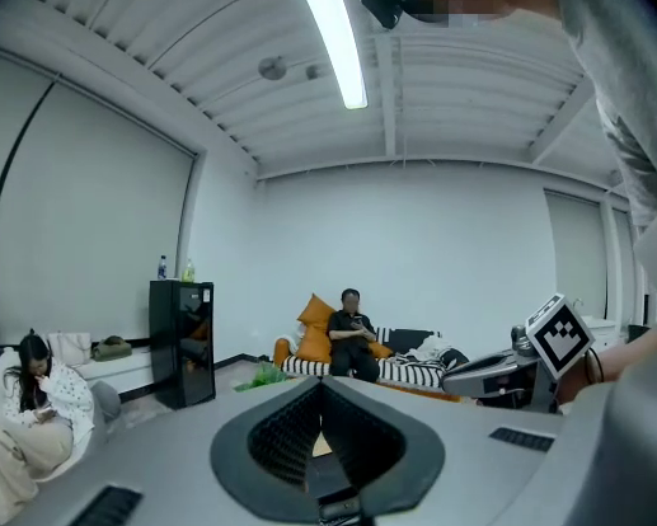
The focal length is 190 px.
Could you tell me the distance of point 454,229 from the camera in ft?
6.792

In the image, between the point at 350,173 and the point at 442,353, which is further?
the point at 350,173

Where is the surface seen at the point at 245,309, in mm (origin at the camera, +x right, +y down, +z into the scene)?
(-1177, 650, 2540)

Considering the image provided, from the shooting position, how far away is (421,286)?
2.073 metres

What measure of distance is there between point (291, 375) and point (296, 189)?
7.877 feet

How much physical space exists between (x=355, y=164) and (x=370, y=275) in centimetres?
153.6

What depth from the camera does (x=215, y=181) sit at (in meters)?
2.064

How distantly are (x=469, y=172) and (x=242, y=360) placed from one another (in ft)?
13.094

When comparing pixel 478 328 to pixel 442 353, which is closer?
pixel 442 353

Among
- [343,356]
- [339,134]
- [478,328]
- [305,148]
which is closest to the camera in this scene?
[343,356]

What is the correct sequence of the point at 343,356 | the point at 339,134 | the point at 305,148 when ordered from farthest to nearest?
the point at 305,148, the point at 339,134, the point at 343,356

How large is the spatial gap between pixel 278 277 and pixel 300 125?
1948 mm

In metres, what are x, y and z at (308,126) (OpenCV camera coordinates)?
(-0.223, -1.645, 2.080)

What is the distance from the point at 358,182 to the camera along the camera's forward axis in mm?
2483

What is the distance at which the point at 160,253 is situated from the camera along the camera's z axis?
154.7 cm

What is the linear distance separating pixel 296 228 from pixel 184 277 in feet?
5.184

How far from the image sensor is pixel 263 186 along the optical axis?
288.9 centimetres

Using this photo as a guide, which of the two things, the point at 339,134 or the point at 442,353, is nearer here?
the point at 442,353

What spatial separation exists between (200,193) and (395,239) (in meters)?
2.296

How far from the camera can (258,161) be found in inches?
108.30

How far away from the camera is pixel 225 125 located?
193.7 cm

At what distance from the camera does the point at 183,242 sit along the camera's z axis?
5.732 feet

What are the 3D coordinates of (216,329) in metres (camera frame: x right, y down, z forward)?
(-1.341, 0.782, 2.003)
